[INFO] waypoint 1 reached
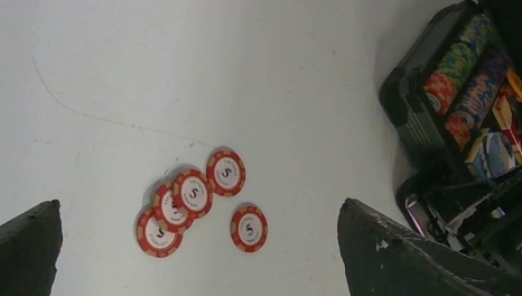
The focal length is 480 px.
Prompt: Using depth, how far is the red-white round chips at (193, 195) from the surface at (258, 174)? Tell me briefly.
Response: Around 75 mm.

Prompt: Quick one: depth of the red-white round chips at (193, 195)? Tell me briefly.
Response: It's roughly 379 mm from the lens.

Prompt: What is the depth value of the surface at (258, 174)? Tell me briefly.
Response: I'd estimate 433 mm.

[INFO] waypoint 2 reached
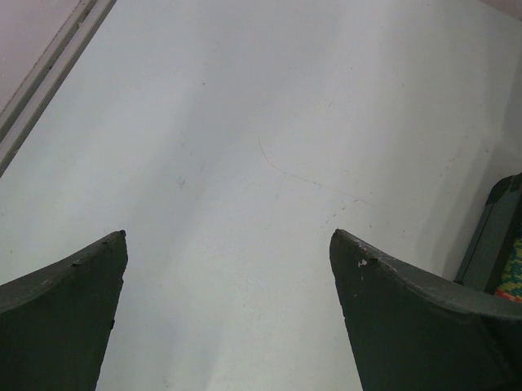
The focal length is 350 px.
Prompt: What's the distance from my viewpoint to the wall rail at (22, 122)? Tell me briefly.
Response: It's roughly 375 mm from the lens.

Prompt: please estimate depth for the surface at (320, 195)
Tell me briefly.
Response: The depth is 421 mm.

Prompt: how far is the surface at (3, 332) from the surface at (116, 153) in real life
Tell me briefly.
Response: It's about 336 mm.

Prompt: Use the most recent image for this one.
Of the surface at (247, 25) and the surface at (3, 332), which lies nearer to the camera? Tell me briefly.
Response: Going with the surface at (3, 332).

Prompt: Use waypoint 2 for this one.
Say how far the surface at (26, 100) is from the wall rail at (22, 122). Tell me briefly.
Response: I get 39 mm.

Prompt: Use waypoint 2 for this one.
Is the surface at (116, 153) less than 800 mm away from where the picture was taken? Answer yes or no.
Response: Yes.

